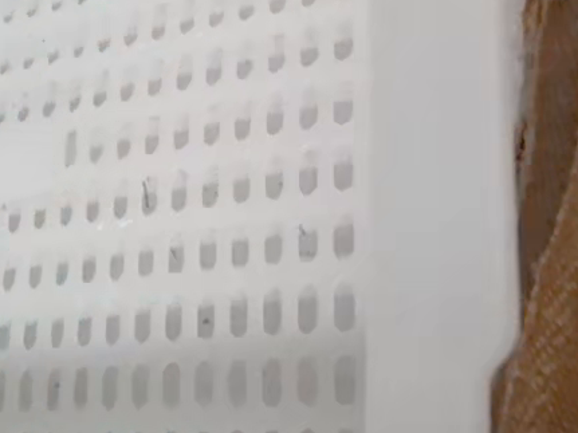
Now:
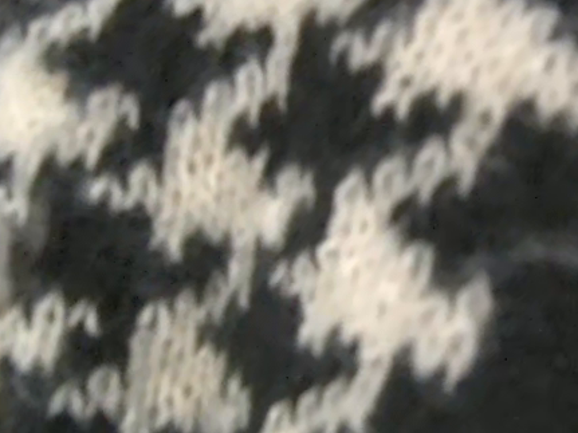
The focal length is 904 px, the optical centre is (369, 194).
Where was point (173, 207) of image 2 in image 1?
out of view
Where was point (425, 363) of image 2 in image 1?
moved
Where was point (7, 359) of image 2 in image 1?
out of view
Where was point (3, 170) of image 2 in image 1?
out of view
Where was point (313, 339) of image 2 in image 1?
out of view
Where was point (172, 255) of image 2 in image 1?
out of view
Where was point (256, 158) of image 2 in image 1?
out of view
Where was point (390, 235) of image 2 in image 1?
out of view
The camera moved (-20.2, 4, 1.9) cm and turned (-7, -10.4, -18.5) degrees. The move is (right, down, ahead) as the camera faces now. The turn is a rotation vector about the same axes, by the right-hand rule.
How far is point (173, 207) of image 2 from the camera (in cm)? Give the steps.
In image 1: out of view, so can't triangulate
Depth ≈ 9.3 cm
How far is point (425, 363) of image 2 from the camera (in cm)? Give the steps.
In image 1: it moved, so can't triangulate
Depth ≈ 6.9 cm
